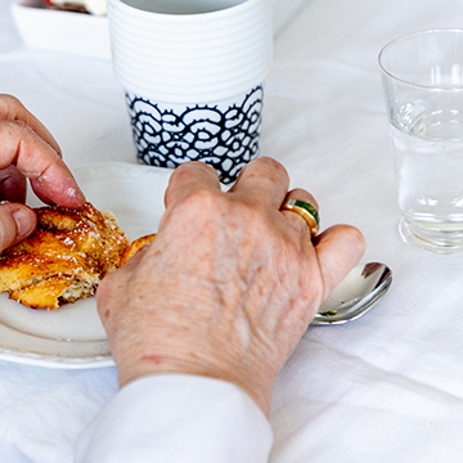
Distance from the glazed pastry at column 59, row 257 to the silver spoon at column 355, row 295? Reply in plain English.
The distance separating the silver spoon at column 355, row 295 and the glazed pastry at column 59, row 257 is roughly 0.131 meters.

